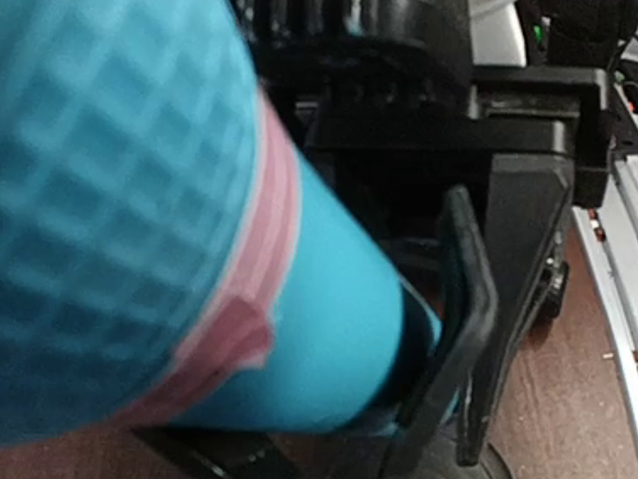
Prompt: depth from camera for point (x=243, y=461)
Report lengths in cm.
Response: About 8.3 cm.

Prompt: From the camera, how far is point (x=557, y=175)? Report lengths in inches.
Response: About 4.9 in.

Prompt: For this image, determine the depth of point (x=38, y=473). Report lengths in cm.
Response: About 32.8 cm.

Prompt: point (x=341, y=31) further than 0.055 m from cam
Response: Yes.

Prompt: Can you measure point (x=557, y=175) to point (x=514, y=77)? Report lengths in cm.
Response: About 3.0 cm.

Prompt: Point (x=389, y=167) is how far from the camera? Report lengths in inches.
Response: About 5.8 in.

